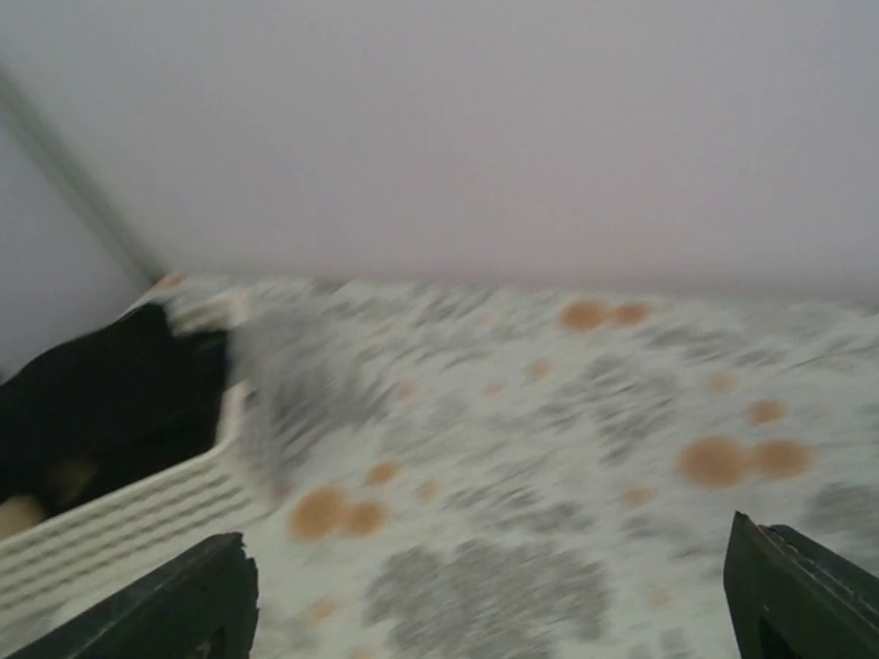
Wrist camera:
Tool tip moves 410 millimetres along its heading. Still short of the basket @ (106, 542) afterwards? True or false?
false

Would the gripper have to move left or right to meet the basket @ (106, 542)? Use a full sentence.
From the hand's current position, the basket @ (106, 542) is to the left.

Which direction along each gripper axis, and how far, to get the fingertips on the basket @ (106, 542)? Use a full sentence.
The gripper should go 283 millimetres to the left, 240 millimetres down and 254 millimetres forward.

